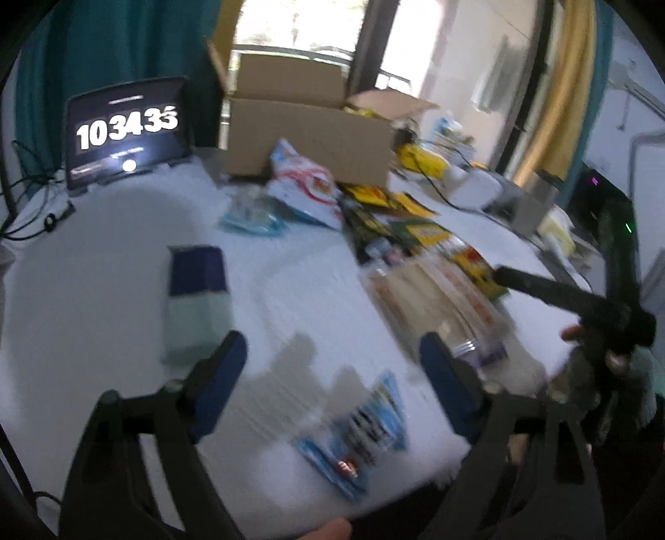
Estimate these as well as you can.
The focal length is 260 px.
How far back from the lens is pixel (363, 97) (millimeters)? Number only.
497
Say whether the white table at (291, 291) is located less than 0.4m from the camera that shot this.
Yes
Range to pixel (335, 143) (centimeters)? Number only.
34.2
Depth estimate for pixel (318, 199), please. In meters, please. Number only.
0.281
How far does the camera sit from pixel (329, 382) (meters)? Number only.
0.171
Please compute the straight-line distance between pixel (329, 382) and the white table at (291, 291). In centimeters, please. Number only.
9.1
